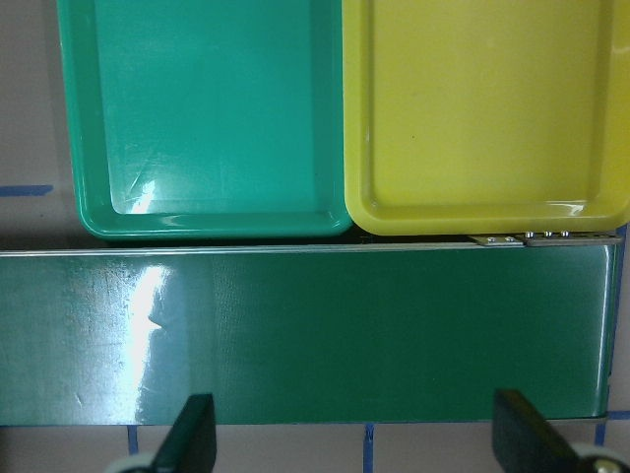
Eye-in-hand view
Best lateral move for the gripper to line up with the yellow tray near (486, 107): right.
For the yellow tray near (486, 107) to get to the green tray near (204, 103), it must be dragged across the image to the left.
